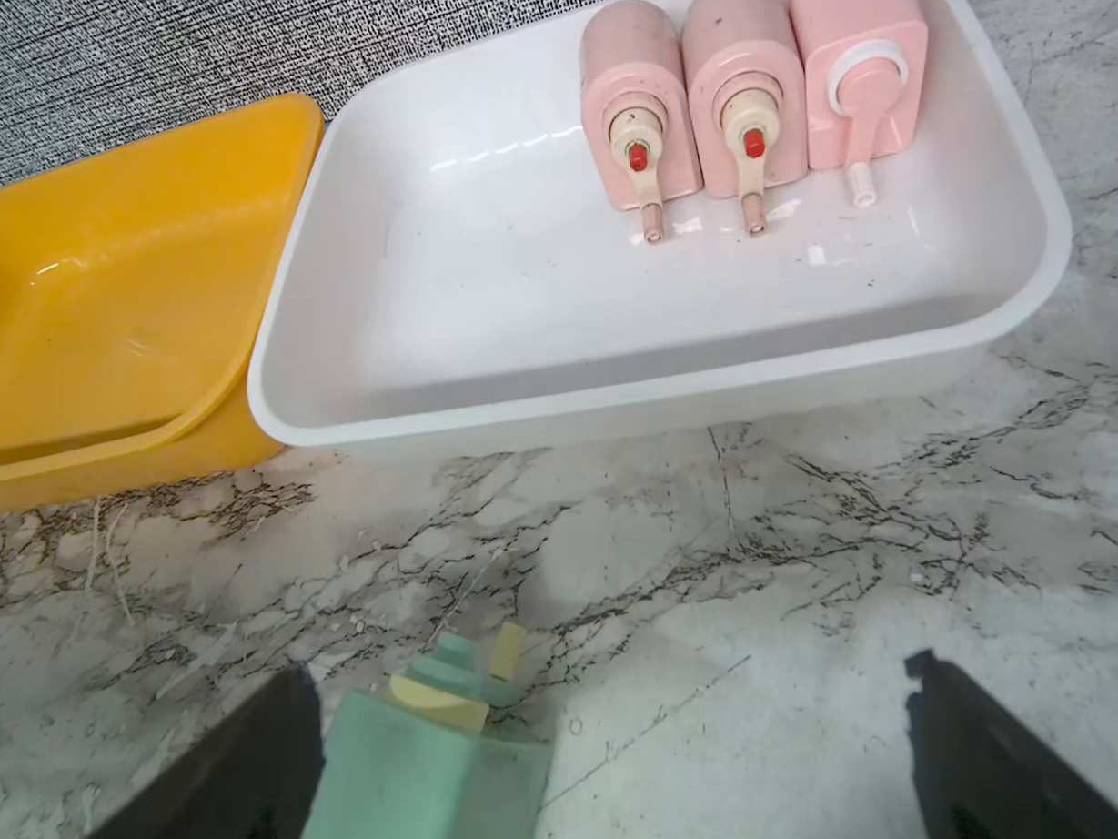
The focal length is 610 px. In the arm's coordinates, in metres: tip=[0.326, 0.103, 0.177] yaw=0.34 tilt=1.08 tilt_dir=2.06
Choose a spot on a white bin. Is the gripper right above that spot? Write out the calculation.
White bin: at (478, 318)
Going straight down, the gripper lands at: (736, 767)
Error right in the picture ~ -0.129 m
Error up in the picture ~ 0.214 m
Picture right, in the arm's axes = (cos(yaw), sin(yaw)) = (cos(0.34), sin(0.34)) = (0.943, 0.333)
Picture up, in the arm's axes = (-sin(yaw), cos(yaw)) = (-0.333, 0.943)
Move = error right * picture right + error up * picture up = -0.129 * (0.943, 0.333) + 0.214 * (-0.333, 0.943) = (-0.193, 0.159) m
Goal = tip + move = (0.326, 0.103) + (-0.193, 0.159) = (0.133, 0.262) m
Distance to move = sqrt((-0.193)**2 + 0.159**2) = 0.250 m
Lined up (within 0.02 m)? 0.250 >= 0.02, so no
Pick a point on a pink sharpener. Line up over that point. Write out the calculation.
Pink sharpener: at (854, 4)
Going straight down, the gripper lands at: (736, 767)
Error right in the picture ~ 0.096 m
Error up in the picture ~ 0.278 m
Picture right, in the arm's axes = (cos(yaw), sin(yaw)) = (cos(0.34), sin(0.34)) = (0.943, 0.333)
Picture up, in the arm's axes = (-sin(yaw), cos(yaw)) = (-0.333, 0.943)
Move = error right * picture right + error up * picture up = 0.096 * (0.943, 0.333) + 0.278 * (-0.333, 0.943) = (-0.002, 0.294) m
Goal = tip + move = (0.326, 0.103) + (-0.002, 0.294) = (0.324, 0.397) m
Distance to move = sqrt((-0.002)**2 + 0.294**2) = 0.294 m
Lined up to begin with (within 0.02 m)? 0.294 >= 0.02, so no
